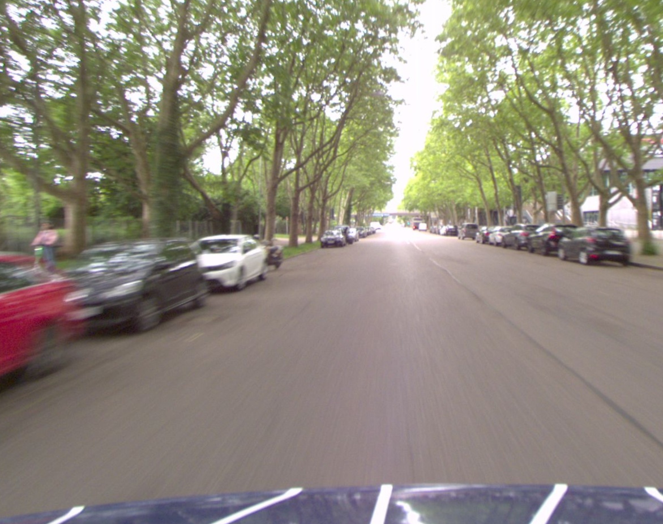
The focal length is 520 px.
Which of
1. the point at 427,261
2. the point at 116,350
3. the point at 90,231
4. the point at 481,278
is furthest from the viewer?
the point at 90,231

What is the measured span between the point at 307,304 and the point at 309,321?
208 cm

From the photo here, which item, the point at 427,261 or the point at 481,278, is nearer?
the point at 481,278

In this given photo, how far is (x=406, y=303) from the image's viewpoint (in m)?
11.0

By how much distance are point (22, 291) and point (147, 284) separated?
104 inches

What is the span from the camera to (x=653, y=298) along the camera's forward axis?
11.5 meters

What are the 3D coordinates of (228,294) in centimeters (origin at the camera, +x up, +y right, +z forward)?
(-82, -263, 1423)

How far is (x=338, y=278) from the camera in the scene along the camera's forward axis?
16.4 metres

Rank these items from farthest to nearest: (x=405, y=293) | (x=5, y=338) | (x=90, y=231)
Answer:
1. (x=90, y=231)
2. (x=405, y=293)
3. (x=5, y=338)

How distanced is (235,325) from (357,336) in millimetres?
2626

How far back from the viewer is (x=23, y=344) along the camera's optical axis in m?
5.88

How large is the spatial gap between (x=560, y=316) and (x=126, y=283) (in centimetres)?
761

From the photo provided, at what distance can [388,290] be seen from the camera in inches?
550

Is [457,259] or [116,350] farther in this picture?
[457,259]

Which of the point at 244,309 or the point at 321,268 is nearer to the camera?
the point at 244,309

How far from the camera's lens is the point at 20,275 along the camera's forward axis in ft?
21.0

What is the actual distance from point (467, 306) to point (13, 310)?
788cm

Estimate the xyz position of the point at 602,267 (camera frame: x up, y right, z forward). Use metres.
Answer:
(-0.24, 11.21, 20.08)

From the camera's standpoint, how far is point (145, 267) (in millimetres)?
11131

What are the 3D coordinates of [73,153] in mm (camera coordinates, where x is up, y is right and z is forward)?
(4913, -11388, 24346)

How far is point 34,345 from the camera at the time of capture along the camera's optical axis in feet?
19.8

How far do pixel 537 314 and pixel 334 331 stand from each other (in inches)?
161

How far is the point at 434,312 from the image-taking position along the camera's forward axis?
10.2m
